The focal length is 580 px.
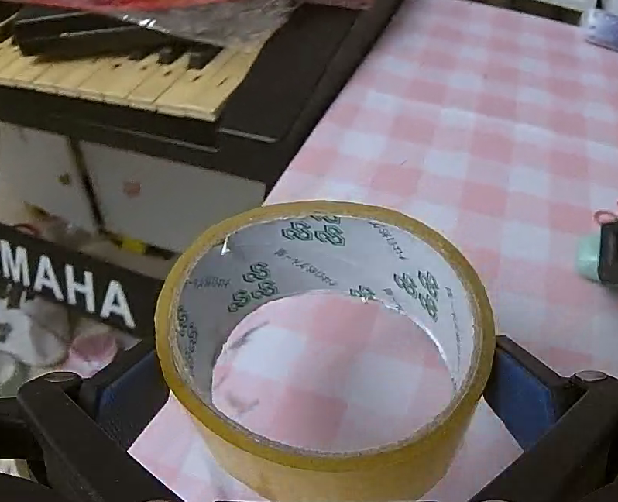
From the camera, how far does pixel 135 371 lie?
11.7 cm

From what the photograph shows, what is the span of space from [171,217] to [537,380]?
1014mm

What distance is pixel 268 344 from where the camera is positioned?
0.255 meters

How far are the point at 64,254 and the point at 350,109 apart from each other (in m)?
0.567

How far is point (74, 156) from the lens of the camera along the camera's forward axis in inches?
39.93

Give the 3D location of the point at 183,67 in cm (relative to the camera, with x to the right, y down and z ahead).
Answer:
(-9.1, -13.0, 39.4)

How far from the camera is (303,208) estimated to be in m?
0.156

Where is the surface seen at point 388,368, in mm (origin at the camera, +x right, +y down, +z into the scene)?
(34, 51, 246)

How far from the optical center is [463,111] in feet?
1.251

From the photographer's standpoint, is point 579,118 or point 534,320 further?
point 579,118

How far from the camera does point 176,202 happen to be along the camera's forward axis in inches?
40.75

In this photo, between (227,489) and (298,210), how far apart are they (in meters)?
0.119

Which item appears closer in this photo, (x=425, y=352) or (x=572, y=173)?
(x=425, y=352)

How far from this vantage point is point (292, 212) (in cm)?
15.6

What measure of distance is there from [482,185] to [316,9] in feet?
0.619

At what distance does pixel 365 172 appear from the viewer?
33.5 cm

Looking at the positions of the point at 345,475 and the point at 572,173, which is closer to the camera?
the point at 345,475

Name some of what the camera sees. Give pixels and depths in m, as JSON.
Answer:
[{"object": "pink checked tablecloth", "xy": [520, 137], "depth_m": 0.362}]
